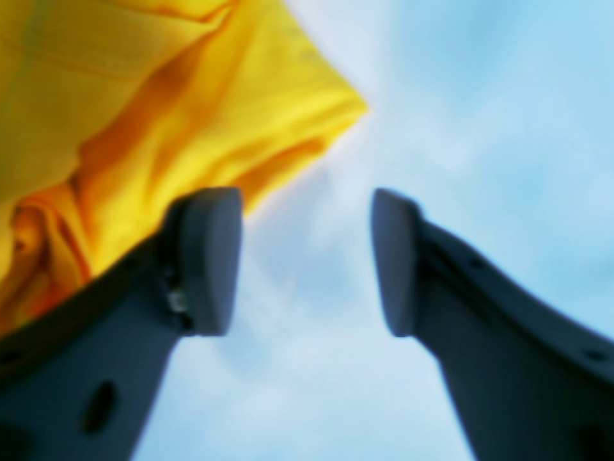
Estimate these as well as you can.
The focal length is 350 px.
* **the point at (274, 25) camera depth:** 14 cm
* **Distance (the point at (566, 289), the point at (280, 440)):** 13 cm
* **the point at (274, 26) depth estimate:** 14 cm
